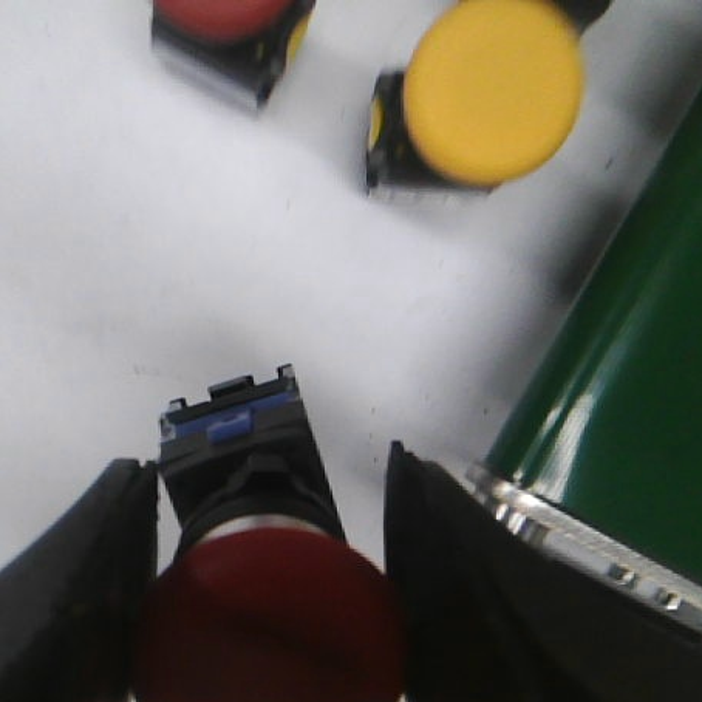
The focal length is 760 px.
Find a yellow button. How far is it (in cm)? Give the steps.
Location: (492, 93)
Opposite edges: (404, 92), (582, 92)
Size in pixels = 582 - 404 = 178 px
Physical size ≈ 3.9 cm
Depth = focal length × physical size / size in pixels = 760 × 3.9 / 178 = 16.7 cm
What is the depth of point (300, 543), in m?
0.102
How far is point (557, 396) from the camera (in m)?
0.179
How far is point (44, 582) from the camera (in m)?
0.081
